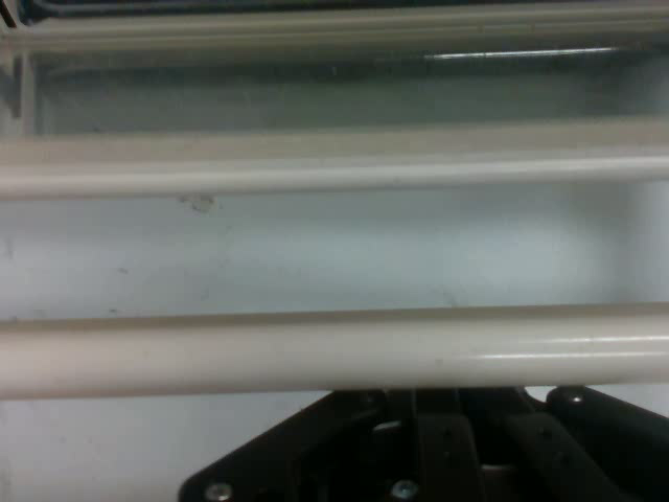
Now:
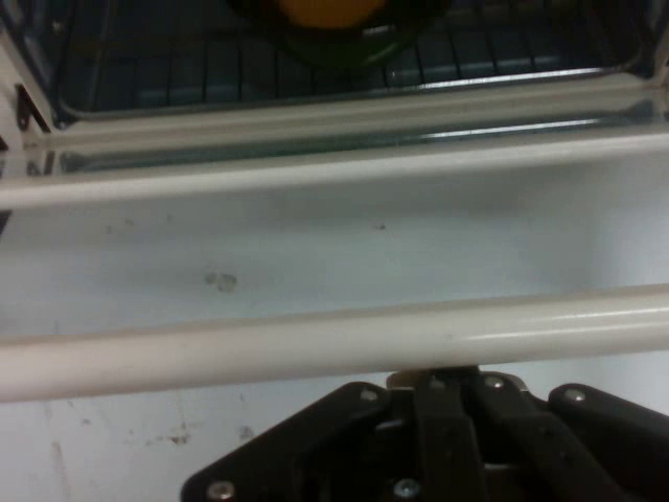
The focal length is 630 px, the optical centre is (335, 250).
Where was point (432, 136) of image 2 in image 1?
[439, 48]
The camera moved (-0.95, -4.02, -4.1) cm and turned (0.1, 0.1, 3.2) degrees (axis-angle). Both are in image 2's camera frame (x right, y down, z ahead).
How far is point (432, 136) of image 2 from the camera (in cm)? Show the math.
Match in image 1: (439, 48)
Lens distortion: small
Without the rotation = (439, 48) rotated by (-0.1, -0.1, -3.2) degrees = (426, 44)
Shift in y = 44 - 136 = -92 px
Pixels from centre = 44 - 250 = -206 px
Depth = (focal length * move down - pixels from centre * move ahead) / shift = (630 * (-4.02) - (-206) * (-4.1)) / (-92) = (-2532.6 - 844.6) / (-92) = -3377.2 / (-92) = 36.7 cm
